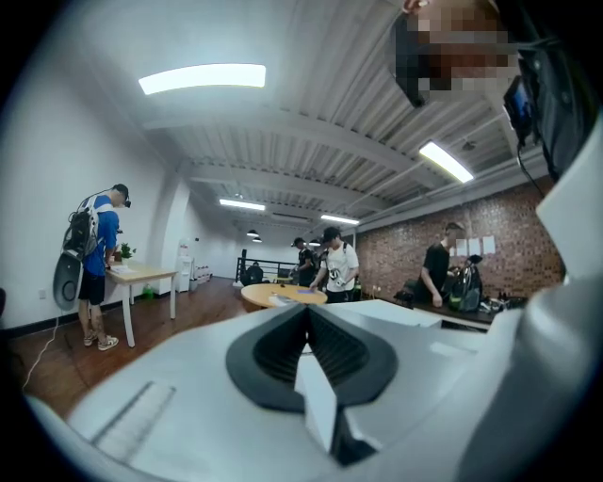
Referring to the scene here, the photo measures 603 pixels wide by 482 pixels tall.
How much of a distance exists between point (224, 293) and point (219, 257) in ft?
6.00

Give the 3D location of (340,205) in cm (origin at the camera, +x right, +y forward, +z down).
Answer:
(123.2, 425.8, -92.3)

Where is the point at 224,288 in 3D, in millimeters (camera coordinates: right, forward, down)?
(-2141, 3563, 1502)

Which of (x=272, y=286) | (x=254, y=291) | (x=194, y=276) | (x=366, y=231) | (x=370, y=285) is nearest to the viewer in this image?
(x=254, y=291)

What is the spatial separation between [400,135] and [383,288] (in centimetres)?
367.8

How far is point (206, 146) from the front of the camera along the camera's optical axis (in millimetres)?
1980

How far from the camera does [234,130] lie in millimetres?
1706

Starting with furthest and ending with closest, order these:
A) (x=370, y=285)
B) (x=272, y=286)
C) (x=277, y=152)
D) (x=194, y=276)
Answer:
(x=370, y=285)
(x=194, y=276)
(x=277, y=152)
(x=272, y=286)

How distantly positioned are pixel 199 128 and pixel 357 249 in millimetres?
5432

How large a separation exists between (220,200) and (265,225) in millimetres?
1990

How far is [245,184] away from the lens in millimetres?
2757

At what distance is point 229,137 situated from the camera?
1.85 metres

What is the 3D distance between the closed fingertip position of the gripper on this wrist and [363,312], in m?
0.41

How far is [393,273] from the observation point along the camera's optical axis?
10.915 ft

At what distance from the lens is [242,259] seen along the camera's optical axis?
4.26 metres

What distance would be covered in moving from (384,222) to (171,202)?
17.407 feet

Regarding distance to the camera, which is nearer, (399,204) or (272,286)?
(272,286)

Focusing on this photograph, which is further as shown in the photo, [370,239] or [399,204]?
[370,239]

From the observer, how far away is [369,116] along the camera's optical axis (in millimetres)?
1332

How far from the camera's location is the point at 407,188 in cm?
277.2

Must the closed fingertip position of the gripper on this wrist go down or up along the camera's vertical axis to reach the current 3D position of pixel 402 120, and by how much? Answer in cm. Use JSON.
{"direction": "up", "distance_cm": 151.0}

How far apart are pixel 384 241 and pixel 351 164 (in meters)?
2.58

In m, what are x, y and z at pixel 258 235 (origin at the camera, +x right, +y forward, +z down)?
(-1.483, 4.842, 0.018)

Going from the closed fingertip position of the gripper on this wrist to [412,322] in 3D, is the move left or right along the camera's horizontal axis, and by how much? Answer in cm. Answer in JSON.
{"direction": "right", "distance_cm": 30.9}

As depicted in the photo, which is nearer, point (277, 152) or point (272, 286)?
point (272, 286)

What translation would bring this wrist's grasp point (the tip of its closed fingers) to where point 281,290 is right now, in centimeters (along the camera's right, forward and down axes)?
(-24.0, 148.3, 59.8)

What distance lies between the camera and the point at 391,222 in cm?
361.8
